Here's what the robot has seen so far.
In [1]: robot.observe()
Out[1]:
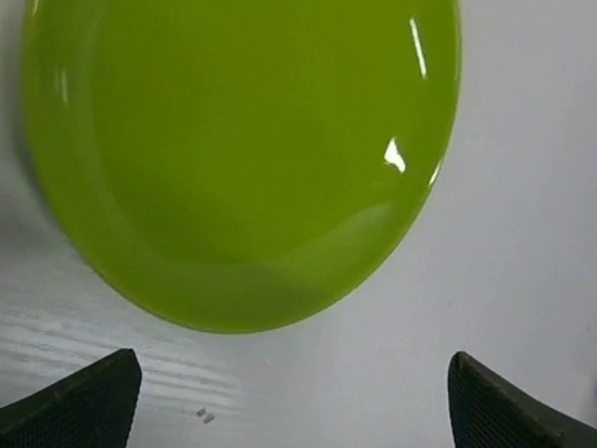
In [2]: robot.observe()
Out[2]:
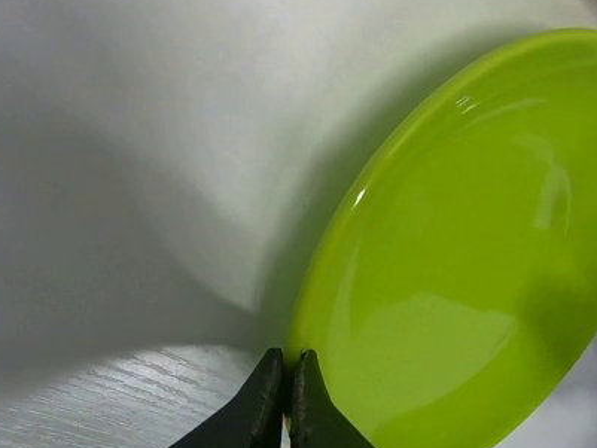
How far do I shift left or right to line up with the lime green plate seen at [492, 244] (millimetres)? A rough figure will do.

63 mm to the right.

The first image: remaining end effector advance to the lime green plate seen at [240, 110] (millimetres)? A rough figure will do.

Roughly 78 mm.

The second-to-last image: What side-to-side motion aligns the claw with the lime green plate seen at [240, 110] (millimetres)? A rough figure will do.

17 mm to the left.

